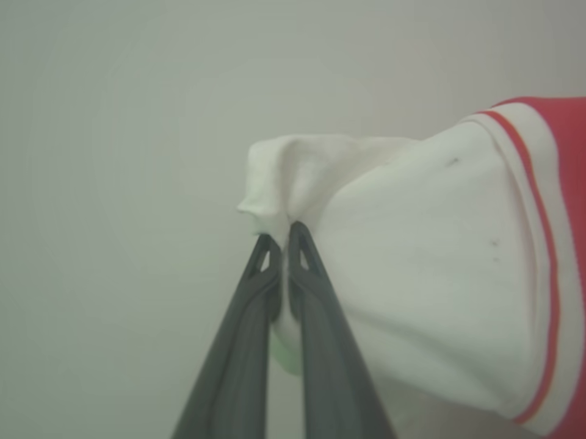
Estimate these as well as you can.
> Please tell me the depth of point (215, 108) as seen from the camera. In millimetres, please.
I'd estimate 282 mm.
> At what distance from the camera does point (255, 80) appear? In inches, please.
I'd estimate 11.0 in.
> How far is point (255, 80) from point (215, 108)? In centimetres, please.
Estimated: 4.7 cm.
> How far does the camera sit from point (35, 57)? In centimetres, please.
25.1 cm.
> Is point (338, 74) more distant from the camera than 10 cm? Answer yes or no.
Yes
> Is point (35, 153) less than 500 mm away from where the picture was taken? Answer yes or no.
Yes
